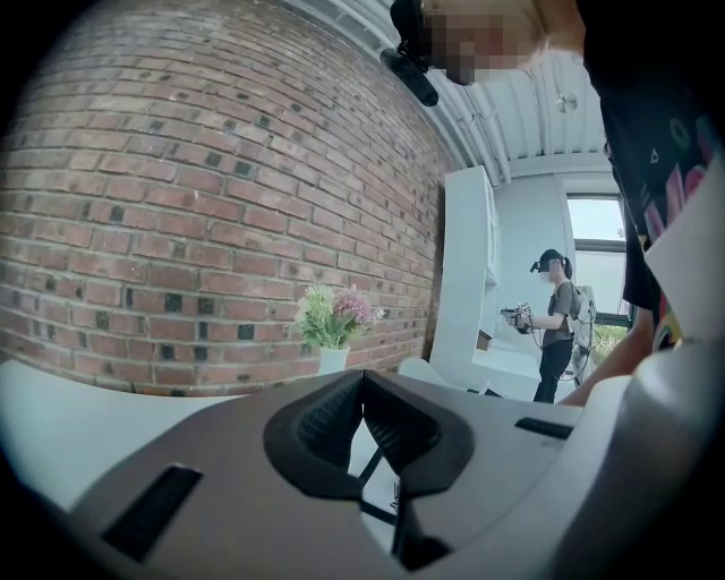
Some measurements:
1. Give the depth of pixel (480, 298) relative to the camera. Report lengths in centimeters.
84.4 cm
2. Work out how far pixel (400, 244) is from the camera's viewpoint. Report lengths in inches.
31.9 in
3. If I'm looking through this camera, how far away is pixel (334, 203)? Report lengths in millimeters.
549 mm
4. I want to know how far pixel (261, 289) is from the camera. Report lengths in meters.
0.417 m
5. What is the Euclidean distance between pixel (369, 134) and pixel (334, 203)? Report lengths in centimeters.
43.7 cm
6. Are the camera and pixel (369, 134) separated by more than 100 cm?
no
